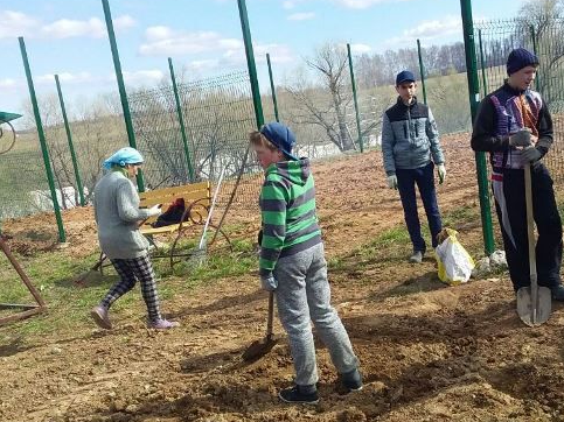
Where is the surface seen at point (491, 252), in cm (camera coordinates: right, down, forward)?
(192, 38, 629)

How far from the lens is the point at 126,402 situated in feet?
15.3

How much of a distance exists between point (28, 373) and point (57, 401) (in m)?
0.83

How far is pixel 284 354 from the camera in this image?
4951mm

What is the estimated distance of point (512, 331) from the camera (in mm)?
4652

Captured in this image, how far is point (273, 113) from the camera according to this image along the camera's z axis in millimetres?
17476

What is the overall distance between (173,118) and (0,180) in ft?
17.8

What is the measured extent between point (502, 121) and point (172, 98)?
9.04 metres

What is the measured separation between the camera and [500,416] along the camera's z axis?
3545 mm

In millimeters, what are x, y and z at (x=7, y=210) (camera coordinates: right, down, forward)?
(-6088, 13, 16382)

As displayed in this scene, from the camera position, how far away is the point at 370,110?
888 inches

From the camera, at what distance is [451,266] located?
5965mm

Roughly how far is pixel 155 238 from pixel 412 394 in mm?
6339

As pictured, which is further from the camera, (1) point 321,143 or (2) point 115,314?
(1) point 321,143

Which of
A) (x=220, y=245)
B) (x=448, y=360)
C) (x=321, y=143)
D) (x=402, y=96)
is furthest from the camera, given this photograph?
(x=321, y=143)

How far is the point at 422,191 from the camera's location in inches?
269

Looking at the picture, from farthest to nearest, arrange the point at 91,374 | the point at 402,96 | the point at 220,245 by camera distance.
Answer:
the point at 220,245, the point at 402,96, the point at 91,374

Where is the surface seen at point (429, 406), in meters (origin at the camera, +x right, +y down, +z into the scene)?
(0.82, 1.09, 3.78)

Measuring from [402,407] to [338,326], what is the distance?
0.60m

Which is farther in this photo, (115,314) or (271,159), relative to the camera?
(115,314)

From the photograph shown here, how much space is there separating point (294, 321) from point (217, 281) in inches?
152

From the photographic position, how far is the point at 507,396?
3737 mm

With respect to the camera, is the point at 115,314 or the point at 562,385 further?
the point at 115,314
